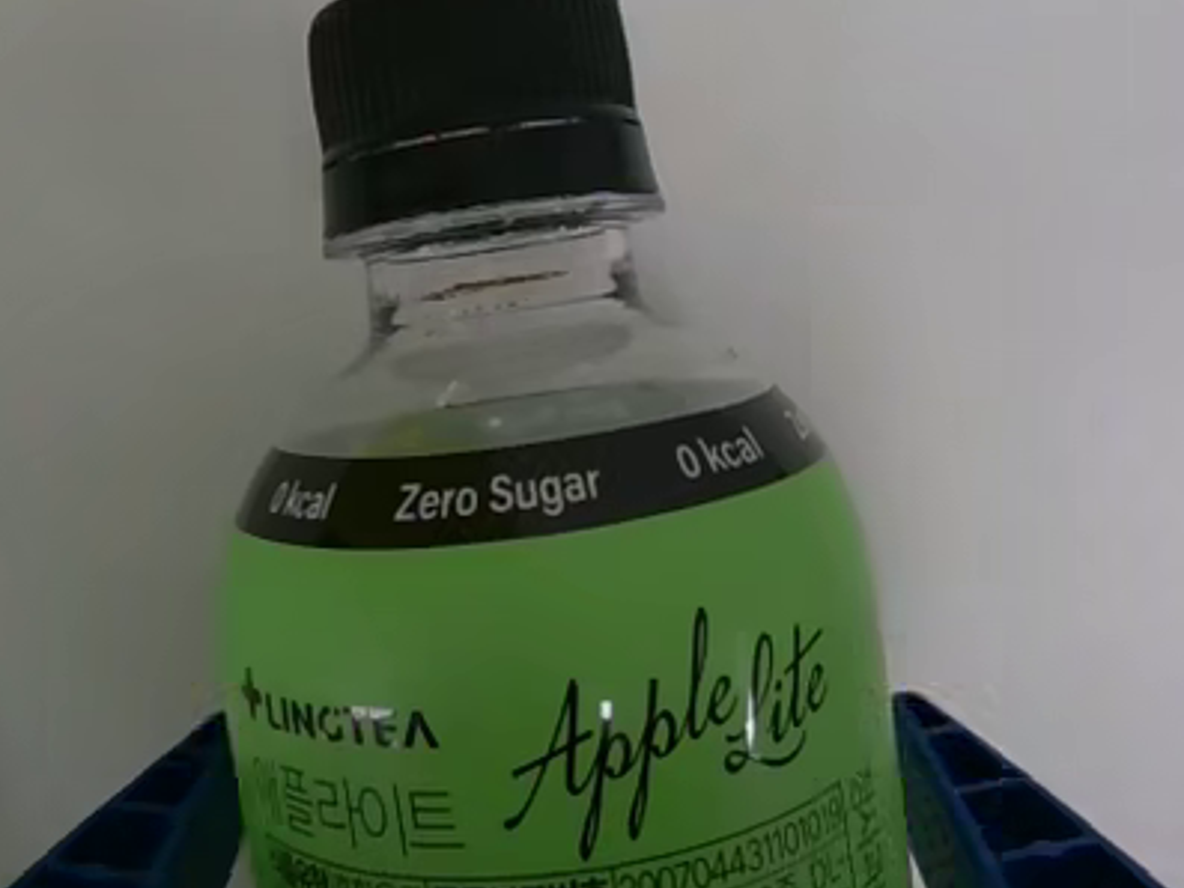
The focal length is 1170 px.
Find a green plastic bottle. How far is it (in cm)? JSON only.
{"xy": [559, 716], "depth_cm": 8.5}
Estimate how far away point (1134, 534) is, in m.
0.168
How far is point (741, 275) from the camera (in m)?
0.153
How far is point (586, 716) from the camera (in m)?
0.085
